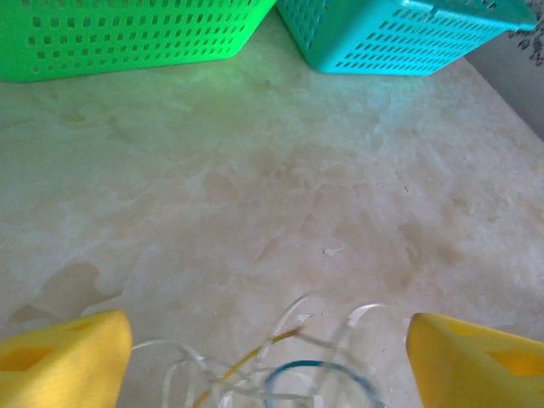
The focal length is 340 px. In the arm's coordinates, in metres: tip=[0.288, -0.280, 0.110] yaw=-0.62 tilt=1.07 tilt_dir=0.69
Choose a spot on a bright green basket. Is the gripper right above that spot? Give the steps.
Bright green basket: pixel (52, 38)
Going straight down, the gripper lands at: (190, 365)
Offset right in the picture ≈ -0.101 m
Offset up in the picture ≈ 0.141 m
Picture right, in the arm's axes = (cos(yaw), sin(yaw)) = (cos(-0.62), sin(-0.62)) = (0.814, -0.581)
Picture up, in the arm's axes = (-sin(yaw), cos(yaw)) = (0.581, 0.814)
Move = offset right × picture right + offset up × picture up = -0.101 × (0.814, -0.581) + 0.141 × (0.581, 0.814) = (0.000, 0.173) m
Goal = tip + move = (0.288, -0.280) + (0.000, 0.173) = (0.288, -0.107) m
Length of the move = √(0.000² + 0.173²) = 0.173 m
Lined up (within 0.02 m)? 0.173 ≥ 0.02, so no
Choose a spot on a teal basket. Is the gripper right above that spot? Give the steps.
Teal basket: pixel (384, 37)
Going straight down, the gripper lands at: (190, 365)
Offset right in the picture ≈ 0.116 m
Offset up in the picture ≈ 0.249 m
Picture right, in the arm's axes = (cos(yaw), sin(yaw)) = (cos(-0.62), sin(-0.62)) = (0.814, -0.581)
Picture up, in the arm's axes = (-sin(yaw), cos(yaw)) = (0.581, 0.814)
Move = offset right × picture right + offset up × picture up = 0.116 × (0.814, -0.581) + 0.249 × (0.581, 0.814) = (0.239, 0.135) m
Goal = tip + move = (0.288, -0.280) + (0.239, 0.135) = (0.527, -0.145) m
Length of the move = √(0.239² + 0.135²) = 0.274 m
Lined up (within 0.02 m)? 0.274 ≥ 0.02, so no
